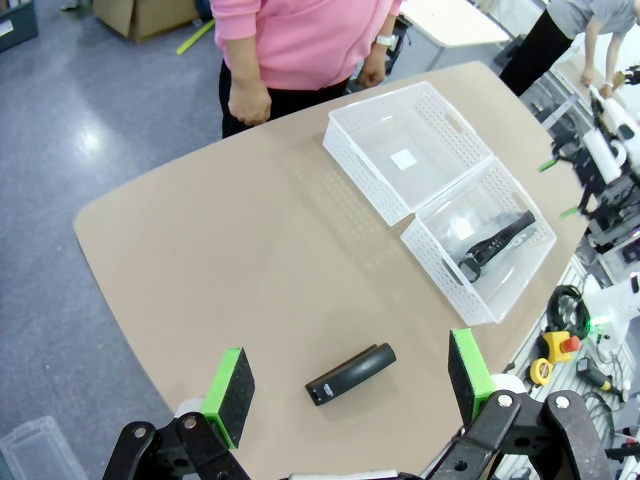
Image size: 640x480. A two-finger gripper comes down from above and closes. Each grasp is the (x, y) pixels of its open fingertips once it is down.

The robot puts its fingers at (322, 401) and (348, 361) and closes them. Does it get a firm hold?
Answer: No

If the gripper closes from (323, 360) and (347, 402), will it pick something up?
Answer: Yes

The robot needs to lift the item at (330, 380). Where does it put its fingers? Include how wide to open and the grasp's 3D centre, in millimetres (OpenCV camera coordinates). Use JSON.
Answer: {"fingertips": [[338, 358], [356, 390]], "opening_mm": 51, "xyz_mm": [36, 172, 461]}

